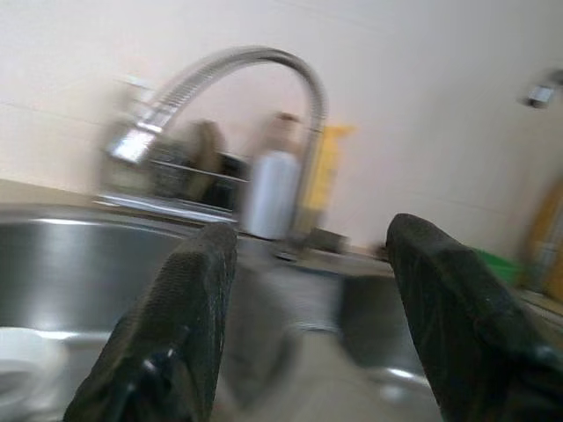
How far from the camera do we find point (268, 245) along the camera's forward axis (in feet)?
1.728

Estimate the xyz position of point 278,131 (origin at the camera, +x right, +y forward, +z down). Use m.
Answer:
(-0.006, 0.553, -0.117)

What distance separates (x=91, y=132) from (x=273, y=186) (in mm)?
289

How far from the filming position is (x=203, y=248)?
0.076 meters

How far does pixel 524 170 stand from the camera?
0.796 m

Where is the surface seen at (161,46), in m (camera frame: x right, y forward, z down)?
(-0.180, 0.531, -0.240)

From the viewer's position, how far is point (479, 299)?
0.061m

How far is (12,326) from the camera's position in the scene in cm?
40.5

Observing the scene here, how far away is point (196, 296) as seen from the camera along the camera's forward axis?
0.062m

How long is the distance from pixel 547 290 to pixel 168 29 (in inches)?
31.62

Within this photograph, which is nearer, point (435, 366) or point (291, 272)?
point (435, 366)

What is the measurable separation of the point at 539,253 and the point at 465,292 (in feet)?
2.587

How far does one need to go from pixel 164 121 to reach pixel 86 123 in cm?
28.4

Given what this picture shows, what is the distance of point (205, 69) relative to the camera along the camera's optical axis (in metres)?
0.357

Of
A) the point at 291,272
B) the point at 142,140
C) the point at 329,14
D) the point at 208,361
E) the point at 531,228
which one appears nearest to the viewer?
the point at 208,361

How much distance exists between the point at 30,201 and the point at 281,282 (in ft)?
1.139

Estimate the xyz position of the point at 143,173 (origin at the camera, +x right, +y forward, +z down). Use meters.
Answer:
(-0.202, 0.521, -0.048)

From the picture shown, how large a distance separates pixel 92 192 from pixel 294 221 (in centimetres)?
32.0

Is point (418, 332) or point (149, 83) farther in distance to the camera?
point (149, 83)

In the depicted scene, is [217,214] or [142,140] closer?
[142,140]

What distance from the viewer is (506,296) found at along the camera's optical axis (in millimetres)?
61

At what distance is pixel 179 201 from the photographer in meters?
0.520

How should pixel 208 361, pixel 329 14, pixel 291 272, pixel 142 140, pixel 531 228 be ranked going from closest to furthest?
pixel 208 361, pixel 142 140, pixel 291 272, pixel 329 14, pixel 531 228
